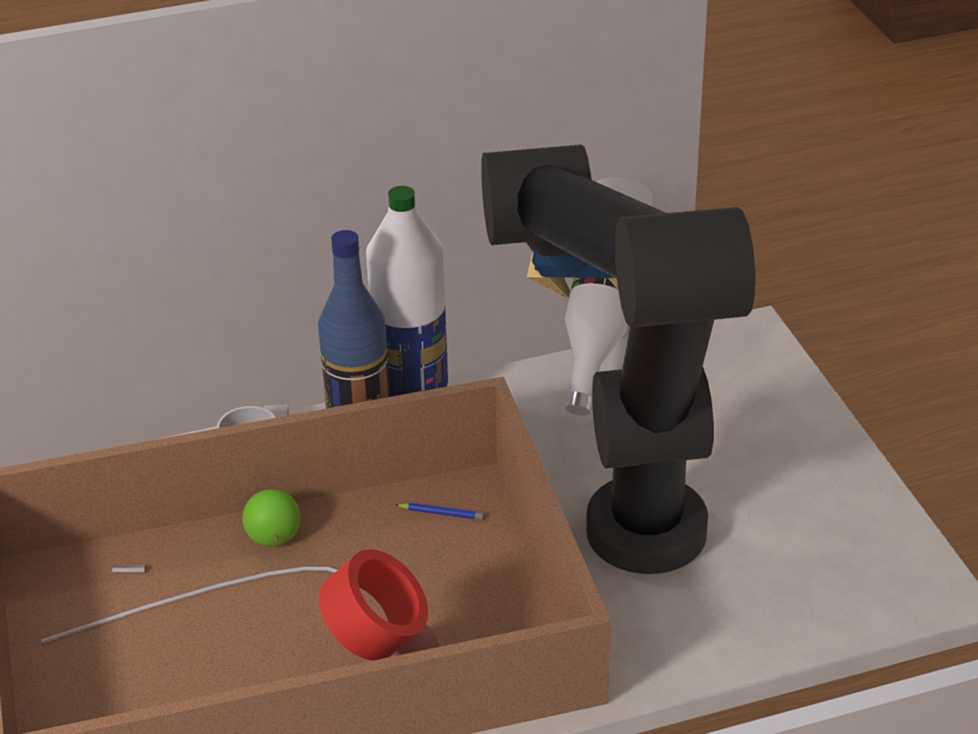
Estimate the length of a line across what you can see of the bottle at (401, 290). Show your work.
Real size ≈ 8.4 cm
Opposite edges: (370, 293), (443, 287)
Size in the image = √((443 - 370)² + (293 - 287)²) = 73 px
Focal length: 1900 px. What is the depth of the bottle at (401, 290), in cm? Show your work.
Depth = focal length · real size / size in the image = 1900 · 8.4 / 73 = 218.6 cm
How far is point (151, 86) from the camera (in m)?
2.307
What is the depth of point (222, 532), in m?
2.145
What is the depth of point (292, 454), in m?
2.139
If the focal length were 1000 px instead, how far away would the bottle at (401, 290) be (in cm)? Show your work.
Depth = focal length · real size / size in the image = 1000 · 8.4 / 73 = 115.1 cm
